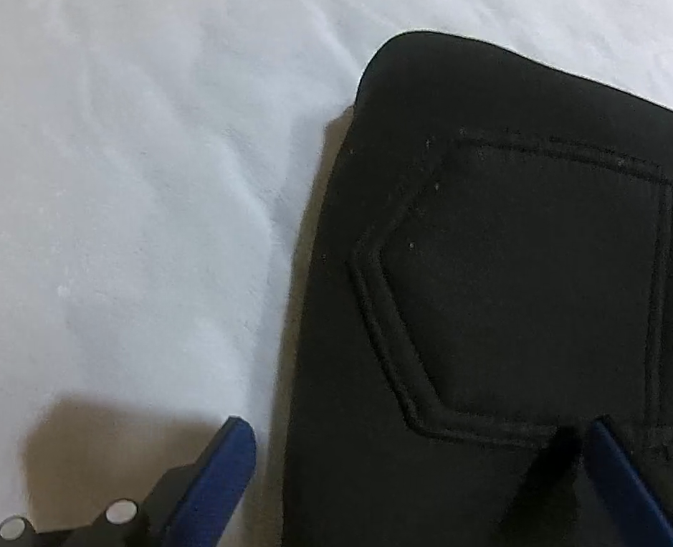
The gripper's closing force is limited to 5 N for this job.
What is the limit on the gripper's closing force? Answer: The gripper's closing force is limited to 5 N.
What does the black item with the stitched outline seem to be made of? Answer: It seems to be made of fabric.
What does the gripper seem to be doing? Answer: It seems to be reaching down to handle a black garment, perhaps to pick it up or fold it.
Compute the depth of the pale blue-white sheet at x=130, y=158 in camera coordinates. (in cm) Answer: 17.2
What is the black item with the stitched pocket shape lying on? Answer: It is lying on a pale, slightly wrinkled sheet.
